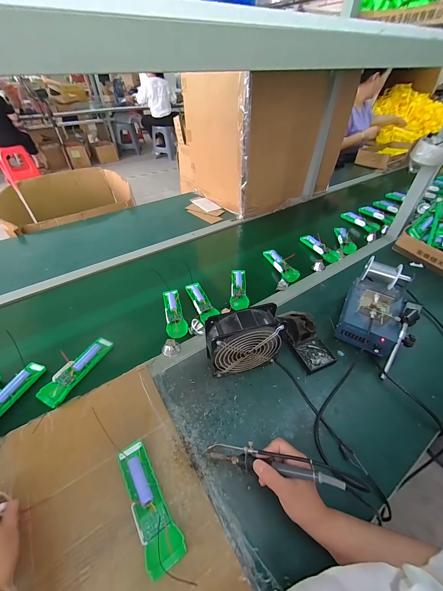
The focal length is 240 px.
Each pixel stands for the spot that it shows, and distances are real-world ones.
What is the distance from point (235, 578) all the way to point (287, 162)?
1019mm

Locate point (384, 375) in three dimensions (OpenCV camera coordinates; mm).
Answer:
(322, 158, 468)

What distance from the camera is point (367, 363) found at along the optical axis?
1.626 ft

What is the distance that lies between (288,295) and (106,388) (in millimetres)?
496

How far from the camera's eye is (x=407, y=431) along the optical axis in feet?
1.330

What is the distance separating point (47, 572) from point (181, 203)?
1.073 meters

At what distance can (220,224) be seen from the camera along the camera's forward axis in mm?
906

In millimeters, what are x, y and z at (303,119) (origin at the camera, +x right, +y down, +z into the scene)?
(256, -548, 738)

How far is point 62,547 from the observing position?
0.314 metres

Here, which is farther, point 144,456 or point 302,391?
point 302,391

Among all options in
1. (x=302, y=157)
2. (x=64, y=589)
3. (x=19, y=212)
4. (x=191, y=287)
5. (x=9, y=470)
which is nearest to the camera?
(x=64, y=589)

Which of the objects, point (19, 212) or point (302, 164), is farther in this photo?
point (19, 212)

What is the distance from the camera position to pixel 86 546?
31.6 centimetres

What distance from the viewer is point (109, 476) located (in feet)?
1.215

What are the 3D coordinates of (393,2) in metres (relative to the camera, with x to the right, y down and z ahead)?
(0.387, -0.658, 0.533)

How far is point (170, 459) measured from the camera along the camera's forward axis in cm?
38.8

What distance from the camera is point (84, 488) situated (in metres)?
0.362

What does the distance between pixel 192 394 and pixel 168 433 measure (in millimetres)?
81

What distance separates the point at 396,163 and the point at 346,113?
15.31 inches

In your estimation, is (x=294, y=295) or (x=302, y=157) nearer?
(x=294, y=295)

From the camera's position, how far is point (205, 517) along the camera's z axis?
33.9 centimetres

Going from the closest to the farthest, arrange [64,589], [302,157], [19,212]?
1. [64,589]
2. [302,157]
3. [19,212]

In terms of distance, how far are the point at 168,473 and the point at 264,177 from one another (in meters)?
0.880
